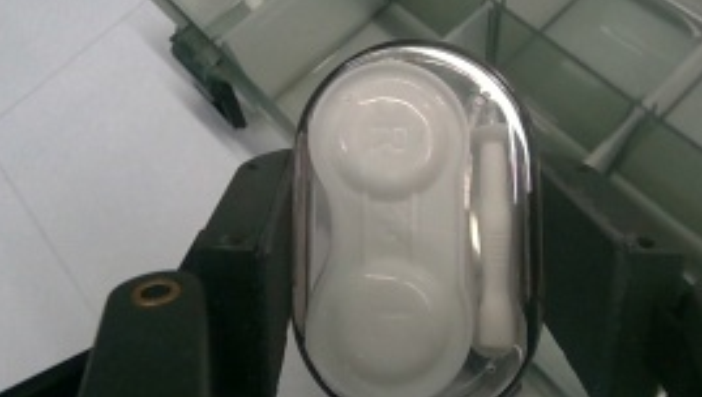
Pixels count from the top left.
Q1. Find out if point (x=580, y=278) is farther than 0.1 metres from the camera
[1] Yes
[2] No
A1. 2

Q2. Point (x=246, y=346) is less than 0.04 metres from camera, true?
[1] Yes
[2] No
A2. 2

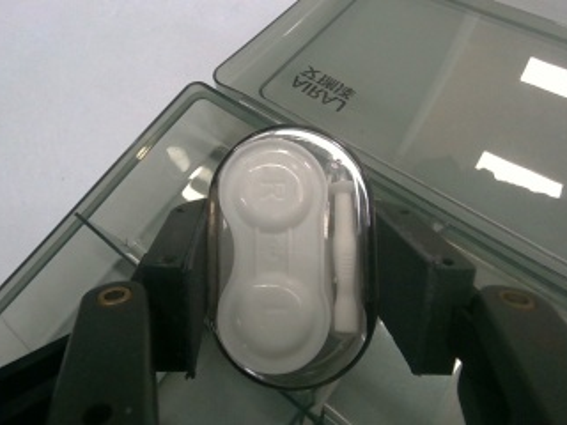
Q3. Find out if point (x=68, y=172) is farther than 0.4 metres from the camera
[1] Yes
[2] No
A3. 2

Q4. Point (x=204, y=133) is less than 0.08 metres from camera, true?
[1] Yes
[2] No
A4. 2

